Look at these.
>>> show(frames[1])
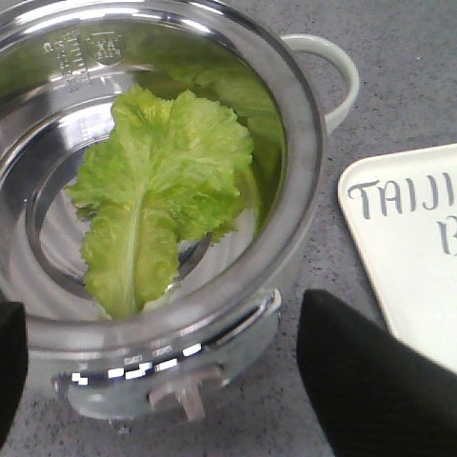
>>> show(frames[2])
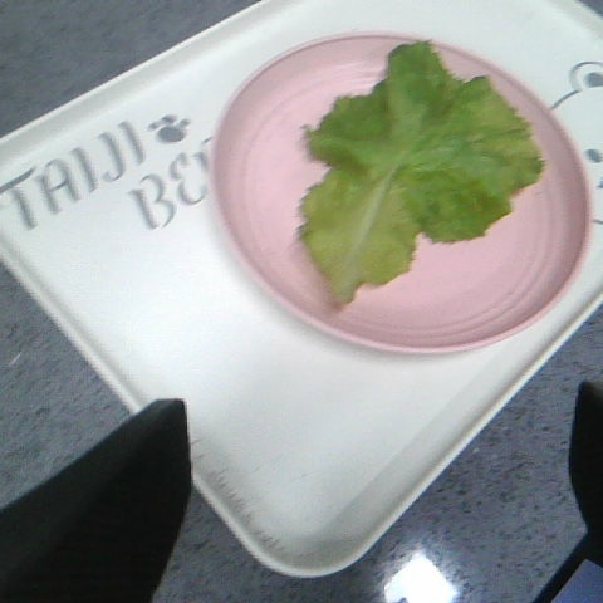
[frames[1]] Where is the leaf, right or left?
Left
